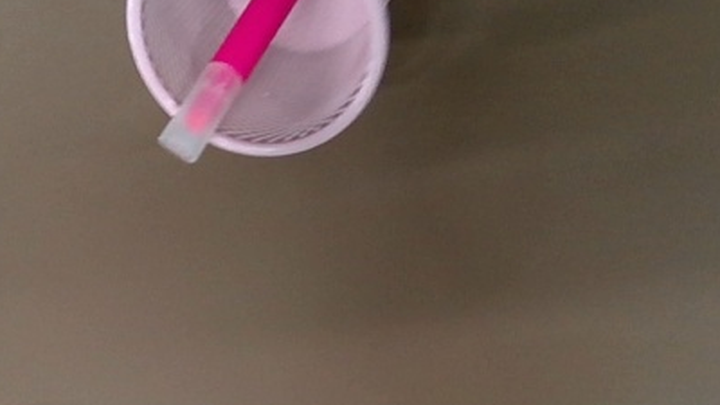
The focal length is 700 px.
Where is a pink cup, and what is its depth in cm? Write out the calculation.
Position in the image: (137, 6)
Endpoints: (127, 16), (389, 1)
Span in pixels = sqrt((389 - 127)^2 + (16 - 1)^2) = 262 px
Real span: about 8.9 cm
Depth = focal length * real span / span in pixels = 700 * 8.9 / 262 = 23.8 cm
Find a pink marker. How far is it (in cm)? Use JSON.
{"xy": [254, 27], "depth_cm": 25.8}
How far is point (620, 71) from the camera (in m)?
0.306
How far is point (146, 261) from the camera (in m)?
0.436
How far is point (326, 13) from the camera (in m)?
0.314
